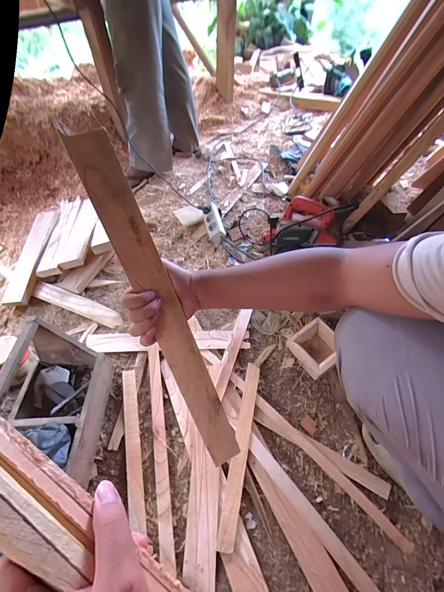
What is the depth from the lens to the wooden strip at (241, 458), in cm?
62.4
